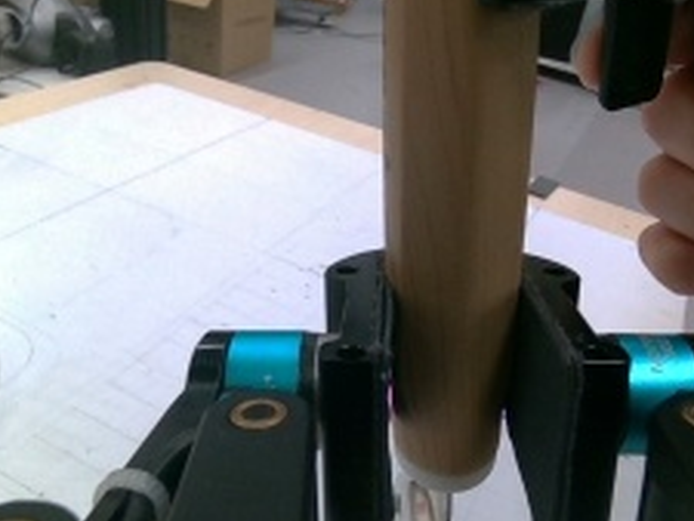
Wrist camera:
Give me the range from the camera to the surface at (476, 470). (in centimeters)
10.0 cm
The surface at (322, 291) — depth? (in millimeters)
385 mm
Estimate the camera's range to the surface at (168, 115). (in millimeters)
583 mm
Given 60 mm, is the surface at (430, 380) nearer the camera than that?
no
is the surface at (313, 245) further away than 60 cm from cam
no
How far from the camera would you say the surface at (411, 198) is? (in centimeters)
8.6 cm
